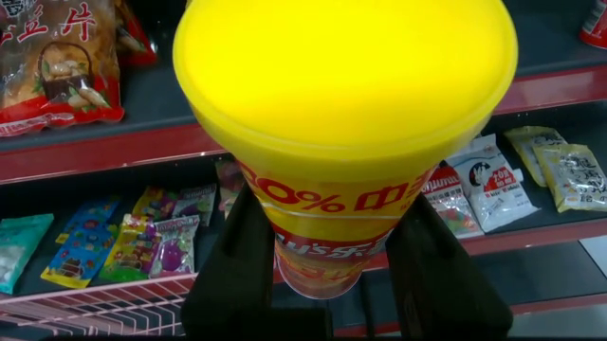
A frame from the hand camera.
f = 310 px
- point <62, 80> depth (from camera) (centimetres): 36.9
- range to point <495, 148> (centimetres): 75.6
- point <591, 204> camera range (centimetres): 68.0
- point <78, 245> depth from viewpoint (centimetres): 75.5
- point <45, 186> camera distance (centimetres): 90.1
